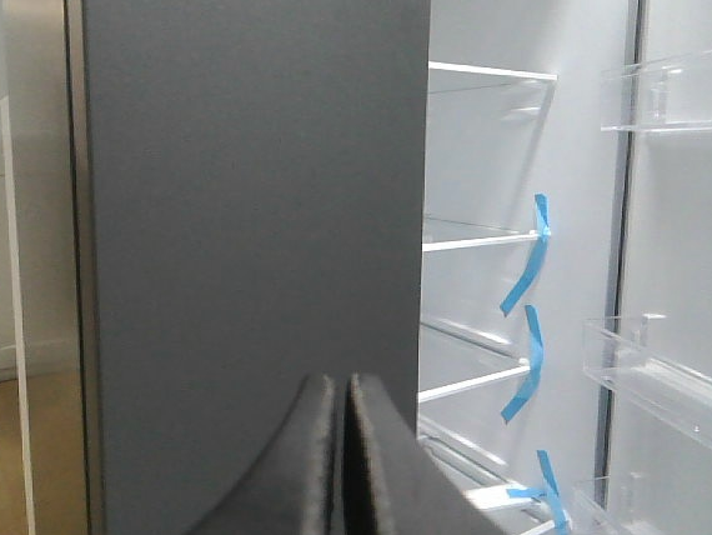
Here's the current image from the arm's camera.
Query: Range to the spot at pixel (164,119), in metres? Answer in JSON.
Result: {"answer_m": 0.552}
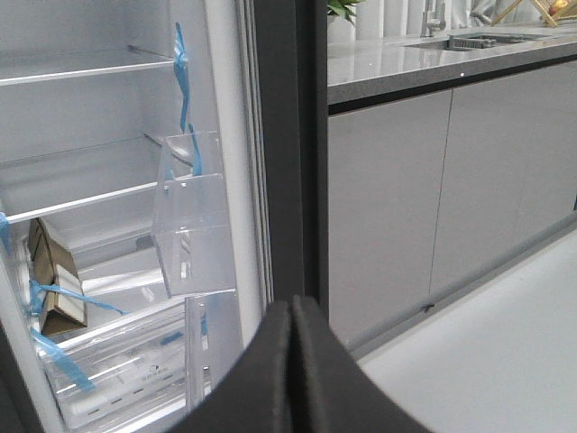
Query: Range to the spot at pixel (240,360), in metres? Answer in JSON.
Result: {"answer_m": 0.083}
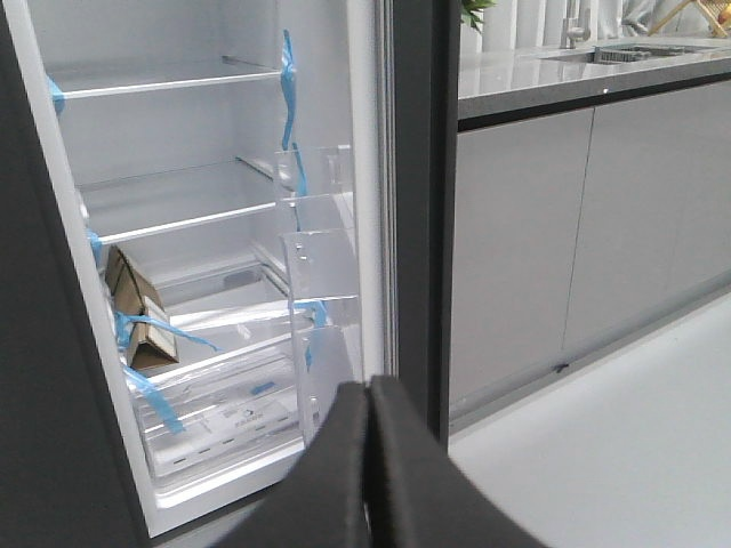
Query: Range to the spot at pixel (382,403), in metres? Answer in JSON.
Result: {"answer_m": 0.099}
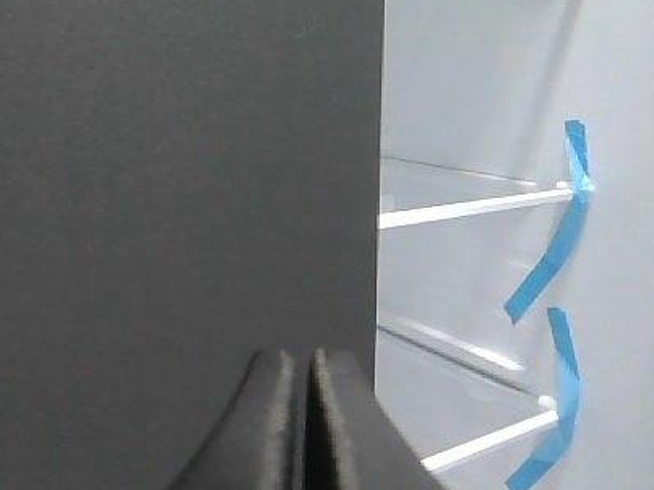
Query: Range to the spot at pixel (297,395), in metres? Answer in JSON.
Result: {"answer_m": 0.285}
